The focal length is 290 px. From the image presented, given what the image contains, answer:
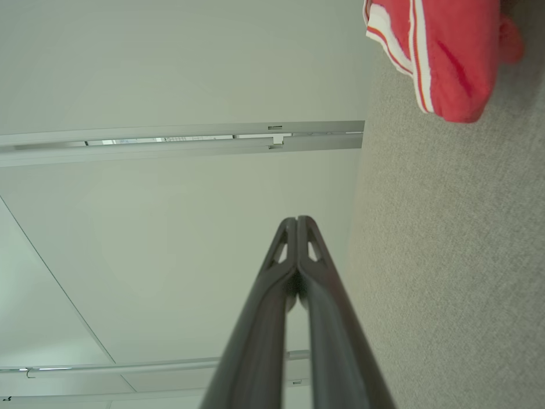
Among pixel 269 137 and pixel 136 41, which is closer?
pixel 136 41

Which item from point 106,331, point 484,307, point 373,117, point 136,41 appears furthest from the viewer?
point 106,331

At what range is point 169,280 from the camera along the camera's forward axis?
93.4cm

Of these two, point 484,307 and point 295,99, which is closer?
point 484,307

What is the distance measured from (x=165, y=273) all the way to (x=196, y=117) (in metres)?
0.515

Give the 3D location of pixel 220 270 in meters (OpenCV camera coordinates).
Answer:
(-0.162, 0.210, 0.916)

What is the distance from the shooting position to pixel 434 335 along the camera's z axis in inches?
8.68

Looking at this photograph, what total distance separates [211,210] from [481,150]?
0.688 m

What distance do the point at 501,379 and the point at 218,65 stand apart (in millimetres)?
631

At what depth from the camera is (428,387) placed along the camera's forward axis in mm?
234

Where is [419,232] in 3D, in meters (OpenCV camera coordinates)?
(0.125, 0.024, 0.236)

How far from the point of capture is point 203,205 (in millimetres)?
776

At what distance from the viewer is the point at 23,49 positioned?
560 mm

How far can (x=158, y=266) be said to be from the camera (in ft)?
2.939

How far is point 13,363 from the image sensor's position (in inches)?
47.42

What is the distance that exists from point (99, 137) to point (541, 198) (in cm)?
76.5

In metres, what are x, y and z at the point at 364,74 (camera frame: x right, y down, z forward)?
(0.203, -0.284, 0.613)

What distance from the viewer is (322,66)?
1.966ft

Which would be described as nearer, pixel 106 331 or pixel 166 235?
pixel 166 235

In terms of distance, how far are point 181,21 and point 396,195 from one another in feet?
1.724

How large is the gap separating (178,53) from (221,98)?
11.7 cm

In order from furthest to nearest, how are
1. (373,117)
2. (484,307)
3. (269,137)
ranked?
1. (269,137)
2. (373,117)
3. (484,307)

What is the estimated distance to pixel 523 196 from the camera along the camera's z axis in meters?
0.136
